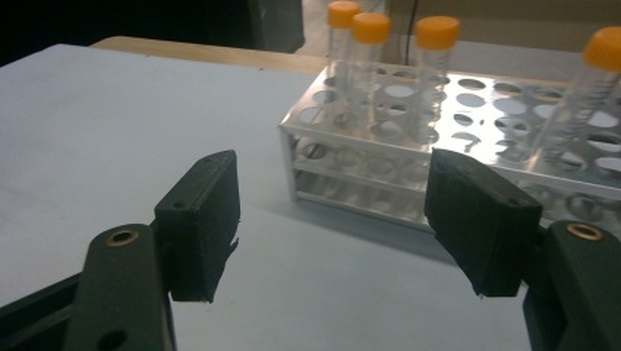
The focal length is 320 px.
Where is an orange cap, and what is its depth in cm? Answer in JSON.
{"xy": [438, 27], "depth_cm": 16.0}
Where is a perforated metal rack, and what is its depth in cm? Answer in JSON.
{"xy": [356, 164], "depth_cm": 20.3}
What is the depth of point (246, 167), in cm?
28.5
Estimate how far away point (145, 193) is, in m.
0.269
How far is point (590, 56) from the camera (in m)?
0.142
